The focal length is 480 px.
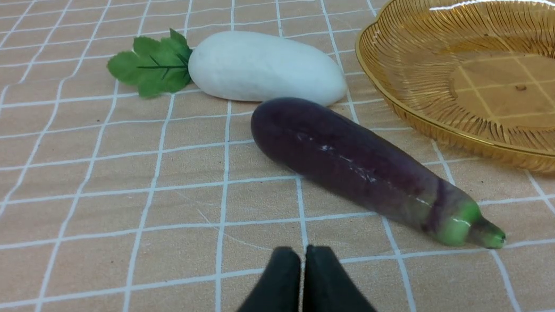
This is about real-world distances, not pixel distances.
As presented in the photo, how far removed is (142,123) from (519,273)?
0.27 m

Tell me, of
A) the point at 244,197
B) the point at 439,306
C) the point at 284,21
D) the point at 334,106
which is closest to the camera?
the point at 439,306

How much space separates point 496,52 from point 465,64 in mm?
33

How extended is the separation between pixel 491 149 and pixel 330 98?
0.390 ft

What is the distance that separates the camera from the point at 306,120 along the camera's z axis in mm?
287

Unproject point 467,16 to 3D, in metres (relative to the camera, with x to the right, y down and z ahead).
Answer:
(0.164, -0.121, 0.413)

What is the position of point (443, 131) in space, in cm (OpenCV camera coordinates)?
(9.9, -1.5, 28.5)

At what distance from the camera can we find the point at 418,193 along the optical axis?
0.815ft

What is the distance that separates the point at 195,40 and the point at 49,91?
0.14 m

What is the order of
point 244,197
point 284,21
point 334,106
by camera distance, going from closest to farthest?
point 244,197 → point 334,106 → point 284,21

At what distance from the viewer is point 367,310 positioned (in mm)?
85

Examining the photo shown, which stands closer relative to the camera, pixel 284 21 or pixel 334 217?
pixel 334 217

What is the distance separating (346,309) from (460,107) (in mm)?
296

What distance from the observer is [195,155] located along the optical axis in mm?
330

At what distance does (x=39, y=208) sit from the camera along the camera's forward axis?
303 millimetres

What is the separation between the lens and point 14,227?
0.29 m

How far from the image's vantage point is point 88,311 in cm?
24.4

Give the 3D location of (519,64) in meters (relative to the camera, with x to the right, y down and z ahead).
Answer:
(0.196, -0.074, 0.386)

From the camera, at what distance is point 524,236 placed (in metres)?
0.26

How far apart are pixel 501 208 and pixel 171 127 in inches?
8.99

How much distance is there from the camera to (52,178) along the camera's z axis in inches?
12.74

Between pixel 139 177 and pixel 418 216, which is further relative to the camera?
pixel 139 177
